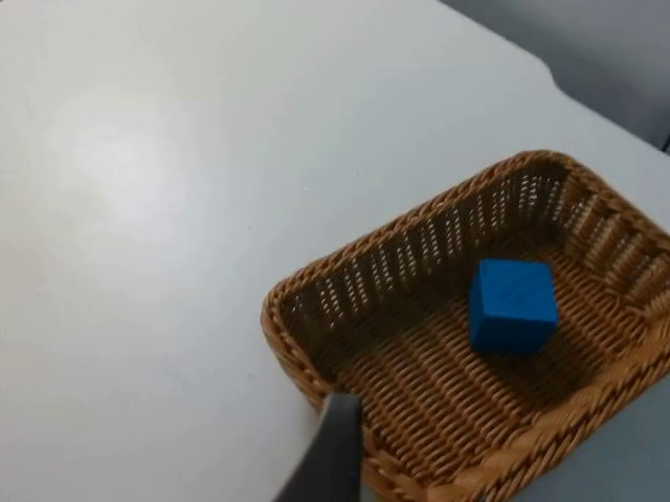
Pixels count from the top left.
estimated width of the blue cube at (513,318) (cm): 6.4
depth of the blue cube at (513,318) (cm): 43.2
